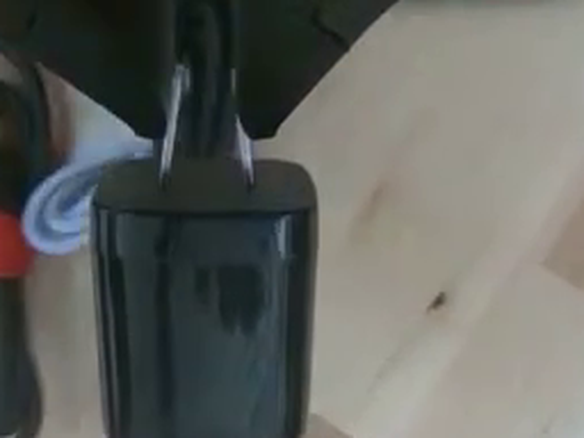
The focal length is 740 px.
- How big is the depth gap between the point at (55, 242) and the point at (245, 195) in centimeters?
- 11.0 cm
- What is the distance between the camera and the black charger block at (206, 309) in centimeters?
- 10.2 cm
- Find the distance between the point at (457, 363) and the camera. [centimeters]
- 22.1 cm
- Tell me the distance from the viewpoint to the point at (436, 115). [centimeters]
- 22.0 cm
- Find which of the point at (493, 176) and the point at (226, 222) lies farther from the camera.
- The point at (493, 176)
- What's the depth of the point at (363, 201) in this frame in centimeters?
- 22.4 cm
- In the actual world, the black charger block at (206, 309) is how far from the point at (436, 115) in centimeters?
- 13.7 cm
